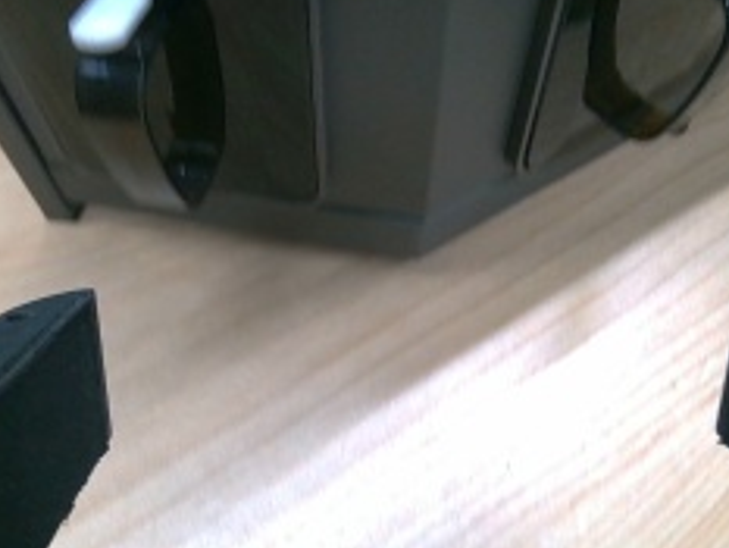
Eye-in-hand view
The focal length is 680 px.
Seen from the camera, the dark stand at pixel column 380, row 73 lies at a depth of 14.8 cm.
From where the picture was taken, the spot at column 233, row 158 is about 18.0 cm away.
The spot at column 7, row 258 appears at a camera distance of 22.2 cm.
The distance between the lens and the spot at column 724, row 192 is 24.1 cm.
